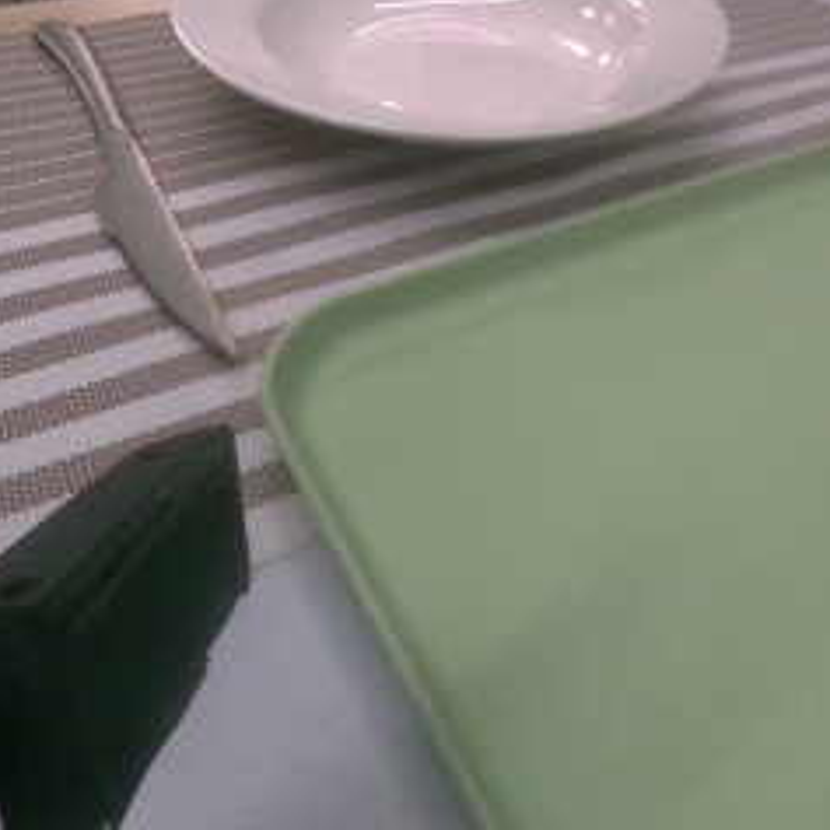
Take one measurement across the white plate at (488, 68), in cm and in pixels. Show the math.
Real size: about 17.5 cm
Opposite edges: (208, 66), (716, 66)
Apparent size = 716 - 208 = 508 px
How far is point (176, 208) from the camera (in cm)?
25.1
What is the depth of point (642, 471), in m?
0.19
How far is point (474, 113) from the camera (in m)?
0.29
